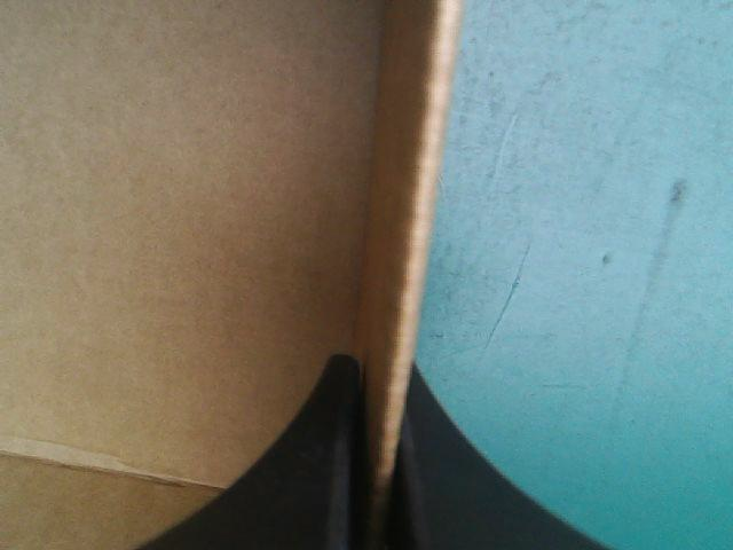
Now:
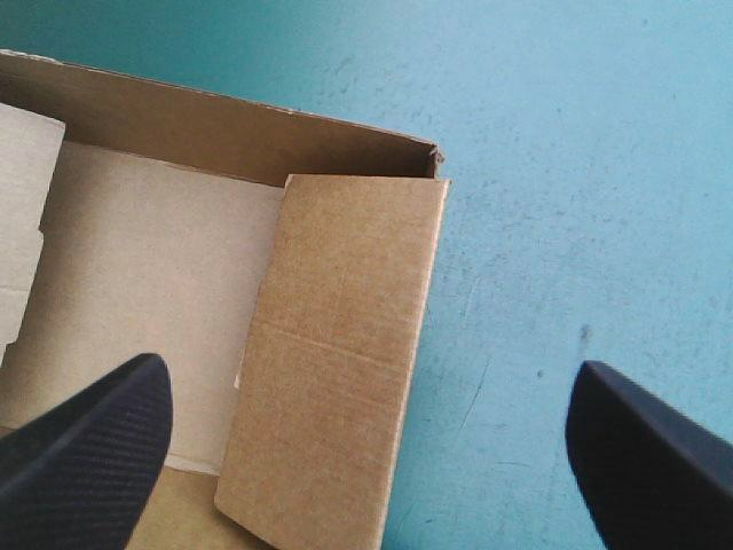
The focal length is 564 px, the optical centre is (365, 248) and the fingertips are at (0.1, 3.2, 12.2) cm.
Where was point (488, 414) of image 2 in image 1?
[528, 321]
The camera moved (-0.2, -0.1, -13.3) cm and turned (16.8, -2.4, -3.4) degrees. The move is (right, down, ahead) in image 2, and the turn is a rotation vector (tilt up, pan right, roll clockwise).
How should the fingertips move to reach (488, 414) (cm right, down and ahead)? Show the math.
Same point in image 1: (528, 321)
Lens distortion: small
With the camera's turn undone = (528, 321) rotated by (-16.8, 2.4, 3.4) degrees = (560, 515)
Shift in y = 515 − 414 = 101 px
Pixels from centre = 515 − 248 = 267 px
Depth = (focal length × move down − pixels from centre × move ahead) ÷ shift = (564 × (-0.1) − 267 × (-13.3)) ÷ 101 = (-56.4 − (-3551.1)) ÷ 101 = 3494.7 ÷ 101 = 34.6 cm
Right of the camera = (x − centre x) × depth ÷ focal length = (488 − 365) × 34.6 ÷ 564 = 7.5 cm
Down from the camera = (y − centre y) × depth ÷ focal length = (414 − 248) × 34.6 ÷ 564 = 10.2 cm
Offset = (right, down, depth) − fingertips = (7.5, 10.2, 34.6) − (0.1, 3.2, 12.2) = (7.4, 7.0, 22.4) cm
Would the fingertips close on that exact spot? no
